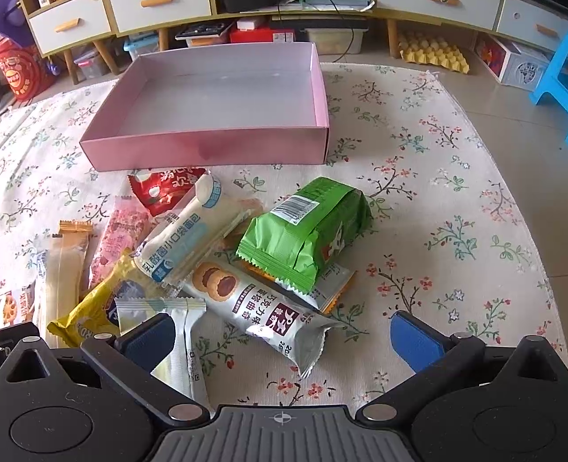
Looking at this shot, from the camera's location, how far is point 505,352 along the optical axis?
0.246 ft

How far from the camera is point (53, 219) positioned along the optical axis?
283 mm

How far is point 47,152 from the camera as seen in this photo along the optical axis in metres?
0.348

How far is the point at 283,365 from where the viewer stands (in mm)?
206

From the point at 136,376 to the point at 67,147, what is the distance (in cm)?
39.7

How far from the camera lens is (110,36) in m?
0.946

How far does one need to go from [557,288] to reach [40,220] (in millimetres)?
942

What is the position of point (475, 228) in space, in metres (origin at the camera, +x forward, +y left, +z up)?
(0.259, -0.170, 0.003)

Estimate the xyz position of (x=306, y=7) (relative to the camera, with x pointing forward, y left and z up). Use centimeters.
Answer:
(88.2, -7.3, 71.0)

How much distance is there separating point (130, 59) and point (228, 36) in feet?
1.462

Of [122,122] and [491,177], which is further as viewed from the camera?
[122,122]

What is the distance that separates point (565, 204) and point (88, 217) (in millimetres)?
1072

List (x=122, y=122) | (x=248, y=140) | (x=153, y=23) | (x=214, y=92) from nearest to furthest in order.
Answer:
(x=248, y=140), (x=122, y=122), (x=214, y=92), (x=153, y=23)

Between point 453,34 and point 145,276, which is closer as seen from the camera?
point 145,276

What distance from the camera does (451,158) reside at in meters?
0.316

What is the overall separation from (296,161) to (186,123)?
144 millimetres

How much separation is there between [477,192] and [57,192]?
17.35 inches

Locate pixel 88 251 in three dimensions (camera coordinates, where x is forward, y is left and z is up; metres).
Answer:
(0.258, 0.174, -0.017)

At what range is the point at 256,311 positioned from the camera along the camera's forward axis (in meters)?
0.201

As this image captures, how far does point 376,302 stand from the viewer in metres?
0.228

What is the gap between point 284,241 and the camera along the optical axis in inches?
7.82

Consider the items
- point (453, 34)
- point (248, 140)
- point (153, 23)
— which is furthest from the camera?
point (453, 34)
